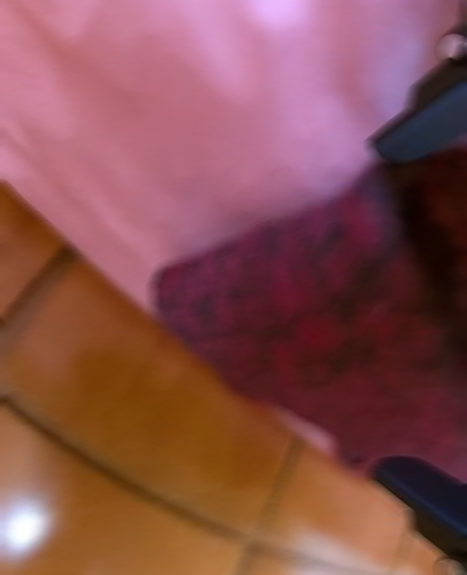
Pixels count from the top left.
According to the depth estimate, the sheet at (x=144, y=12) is 0.13 metres from the camera.
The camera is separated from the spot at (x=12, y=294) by 0.37 metres.
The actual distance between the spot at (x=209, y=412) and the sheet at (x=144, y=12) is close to 0.42 metres.
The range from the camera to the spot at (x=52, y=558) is 0.29 metres.
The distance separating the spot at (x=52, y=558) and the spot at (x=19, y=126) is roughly 0.43 metres.
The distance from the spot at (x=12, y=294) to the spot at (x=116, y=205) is 0.20 metres.
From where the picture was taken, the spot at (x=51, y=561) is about 0.29 metres away.
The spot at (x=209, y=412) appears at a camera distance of 0.45 metres.
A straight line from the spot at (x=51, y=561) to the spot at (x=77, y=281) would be 0.33 metres long.
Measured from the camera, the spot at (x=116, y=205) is 0.27 metres away.
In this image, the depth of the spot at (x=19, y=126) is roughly 0.25 metres.
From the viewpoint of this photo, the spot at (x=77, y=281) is 0.41 metres away.
